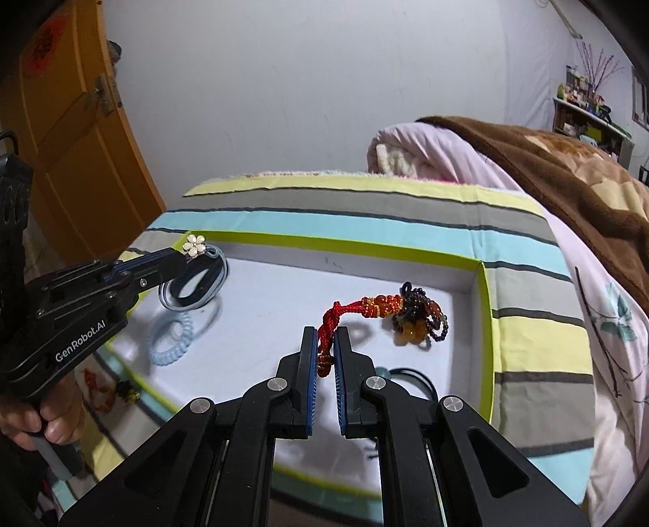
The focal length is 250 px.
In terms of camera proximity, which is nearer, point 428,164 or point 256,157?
point 428,164

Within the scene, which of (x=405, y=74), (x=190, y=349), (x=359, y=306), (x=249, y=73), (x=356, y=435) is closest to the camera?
(x=356, y=435)

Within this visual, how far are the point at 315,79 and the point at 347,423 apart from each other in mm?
1250

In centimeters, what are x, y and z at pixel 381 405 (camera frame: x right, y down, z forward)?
(1.8, 4.0, 6.6)

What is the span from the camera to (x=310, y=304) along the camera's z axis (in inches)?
7.41

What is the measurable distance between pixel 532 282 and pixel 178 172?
1467 millimetres

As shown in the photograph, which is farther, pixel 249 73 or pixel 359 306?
pixel 249 73

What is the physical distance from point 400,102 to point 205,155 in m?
1.040

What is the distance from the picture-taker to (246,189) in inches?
14.14

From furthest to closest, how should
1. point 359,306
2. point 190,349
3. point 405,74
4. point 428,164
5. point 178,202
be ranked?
point 405,74
point 428,164
point 178,202
point 190,349
point 359,306

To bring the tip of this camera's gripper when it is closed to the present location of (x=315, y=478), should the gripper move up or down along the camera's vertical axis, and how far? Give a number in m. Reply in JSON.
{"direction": "down", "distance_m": 0.060}

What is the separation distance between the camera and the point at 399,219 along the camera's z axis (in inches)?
9.74

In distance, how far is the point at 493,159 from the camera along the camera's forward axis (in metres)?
0.367

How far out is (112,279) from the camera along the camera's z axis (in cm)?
10.5

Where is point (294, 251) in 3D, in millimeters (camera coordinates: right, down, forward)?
(-24, -17, 209)

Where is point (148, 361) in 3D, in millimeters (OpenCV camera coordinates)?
(-151, 77, 167)

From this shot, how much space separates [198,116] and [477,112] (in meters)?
1.548

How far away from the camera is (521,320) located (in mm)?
139

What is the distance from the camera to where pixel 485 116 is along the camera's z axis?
1066 mm

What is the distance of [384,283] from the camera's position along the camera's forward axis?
19.0cm

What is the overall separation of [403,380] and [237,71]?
1261 mm

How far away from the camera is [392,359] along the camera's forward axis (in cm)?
14.7

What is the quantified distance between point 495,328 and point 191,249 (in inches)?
8.75

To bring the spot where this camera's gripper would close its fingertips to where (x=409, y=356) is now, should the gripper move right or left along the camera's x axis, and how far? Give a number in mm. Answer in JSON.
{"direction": "right", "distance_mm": 54}

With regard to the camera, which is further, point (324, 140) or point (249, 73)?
point (324, 140)

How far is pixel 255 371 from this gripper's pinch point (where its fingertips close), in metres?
0.061

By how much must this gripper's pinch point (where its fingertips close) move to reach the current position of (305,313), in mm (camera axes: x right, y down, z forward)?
(-14, -6, 54)
